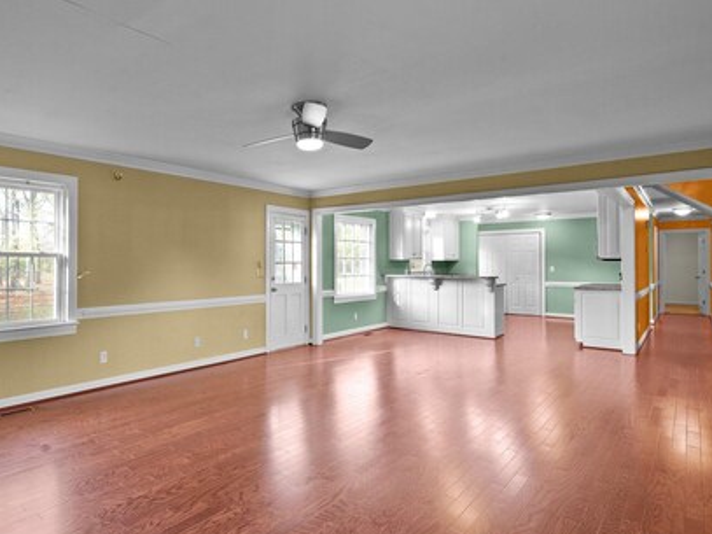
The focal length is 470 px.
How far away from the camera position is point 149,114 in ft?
11.1

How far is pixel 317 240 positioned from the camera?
24.3 ft

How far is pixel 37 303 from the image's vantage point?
158 inches

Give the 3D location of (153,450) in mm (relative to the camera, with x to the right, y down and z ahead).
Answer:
(-1422, 1277, 3099)

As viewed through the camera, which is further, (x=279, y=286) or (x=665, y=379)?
(x=279, y=286)

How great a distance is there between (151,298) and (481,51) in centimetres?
407

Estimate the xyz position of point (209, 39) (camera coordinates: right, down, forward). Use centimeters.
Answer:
(-76, -116, 229)

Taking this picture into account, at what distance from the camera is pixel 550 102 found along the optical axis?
11.8 ft

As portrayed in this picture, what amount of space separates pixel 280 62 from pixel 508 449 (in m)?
2.93

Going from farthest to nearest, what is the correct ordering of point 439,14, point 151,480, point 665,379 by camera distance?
point 665,379, point 151,480, point 439,14

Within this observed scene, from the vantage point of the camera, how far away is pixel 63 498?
2.40 meters

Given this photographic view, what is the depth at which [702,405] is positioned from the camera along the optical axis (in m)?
4.82

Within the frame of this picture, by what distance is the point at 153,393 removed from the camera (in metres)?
4.48

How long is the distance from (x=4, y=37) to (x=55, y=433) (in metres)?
2.78

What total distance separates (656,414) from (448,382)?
1.74 metres

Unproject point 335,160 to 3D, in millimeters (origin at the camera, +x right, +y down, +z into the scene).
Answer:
(-267, -1156, 5106)

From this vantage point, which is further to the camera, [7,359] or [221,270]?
[221,270]

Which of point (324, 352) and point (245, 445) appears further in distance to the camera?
point (324, 352)

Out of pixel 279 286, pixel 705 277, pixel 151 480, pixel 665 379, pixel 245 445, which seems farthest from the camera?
pixel 705 277

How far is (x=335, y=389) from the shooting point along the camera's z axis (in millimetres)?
4872

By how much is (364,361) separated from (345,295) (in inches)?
82.8

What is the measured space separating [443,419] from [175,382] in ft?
9.15

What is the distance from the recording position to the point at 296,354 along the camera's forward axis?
6683 millimetres
